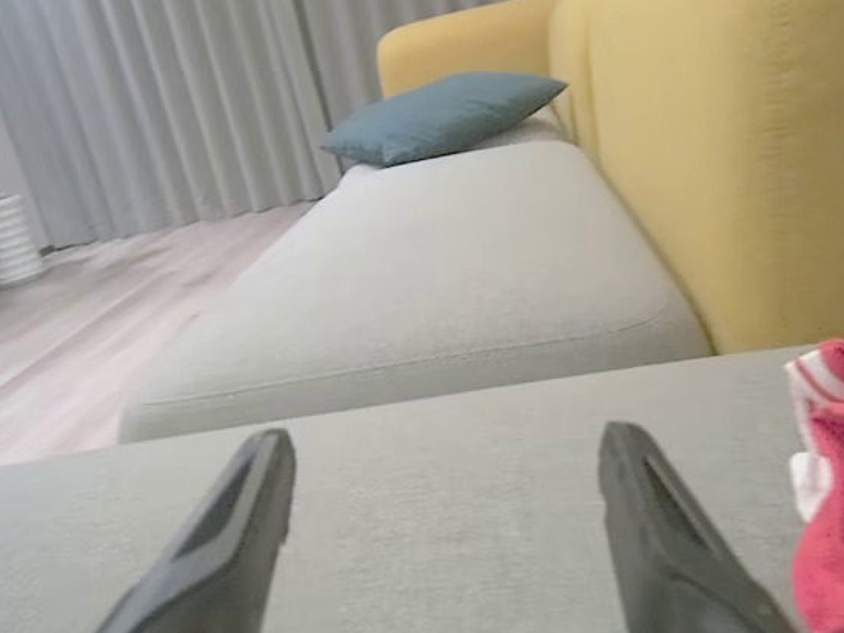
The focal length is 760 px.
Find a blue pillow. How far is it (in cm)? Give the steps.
Position in the image: (425, 123)
Endpoints: (343, 155), (549, 78)
Size in pixels = sqrt((549 - 343)^2 + (155 - 78)^2) = 220 px
Actual size ≈ 50.8 cm
Distance from the camera = focal length * actual size / size in pixels = 760 * 50.8 / 220 = 175.5 cm
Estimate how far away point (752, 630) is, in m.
0.074
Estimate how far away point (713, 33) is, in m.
0.561
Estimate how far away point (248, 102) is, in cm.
366.1
